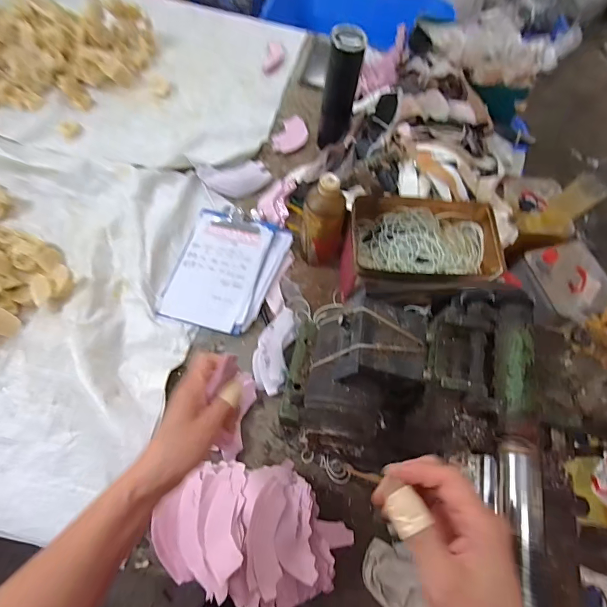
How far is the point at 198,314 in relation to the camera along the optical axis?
63.7 centimetres

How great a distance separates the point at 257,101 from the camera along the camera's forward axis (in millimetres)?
872

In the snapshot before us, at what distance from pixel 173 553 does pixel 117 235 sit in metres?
0.517

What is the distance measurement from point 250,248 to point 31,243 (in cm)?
37.6

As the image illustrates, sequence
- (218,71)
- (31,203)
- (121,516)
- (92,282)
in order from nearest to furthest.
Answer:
(121,516) → (92,282) → (31,203) → (218,71)

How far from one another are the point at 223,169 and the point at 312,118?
0.847ft

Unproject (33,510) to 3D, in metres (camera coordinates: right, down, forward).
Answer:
(-0.358, 0.275, 0.501)

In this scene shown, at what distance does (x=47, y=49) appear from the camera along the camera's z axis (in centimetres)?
79.4

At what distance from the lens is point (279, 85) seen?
0.902m

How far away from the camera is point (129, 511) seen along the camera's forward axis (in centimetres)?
28.3

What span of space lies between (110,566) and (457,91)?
36.72 inches

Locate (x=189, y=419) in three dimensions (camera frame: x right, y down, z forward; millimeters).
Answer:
(-94, 97, 313)

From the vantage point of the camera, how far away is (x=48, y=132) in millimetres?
788

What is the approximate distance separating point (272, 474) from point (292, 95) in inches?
32.27

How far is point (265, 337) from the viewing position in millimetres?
600

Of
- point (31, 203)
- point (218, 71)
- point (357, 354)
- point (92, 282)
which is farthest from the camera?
point (218, 71)

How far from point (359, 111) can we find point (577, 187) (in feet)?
2.625

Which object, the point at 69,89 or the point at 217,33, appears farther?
the point at 217,33

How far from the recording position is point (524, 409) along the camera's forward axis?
34.8 cm

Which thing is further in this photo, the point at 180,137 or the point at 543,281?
the point at 543,281

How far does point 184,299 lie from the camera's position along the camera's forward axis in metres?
0.648

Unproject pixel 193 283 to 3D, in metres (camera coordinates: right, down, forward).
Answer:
(-0.192, -0.035, 0.660)

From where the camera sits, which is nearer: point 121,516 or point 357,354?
point 121,516
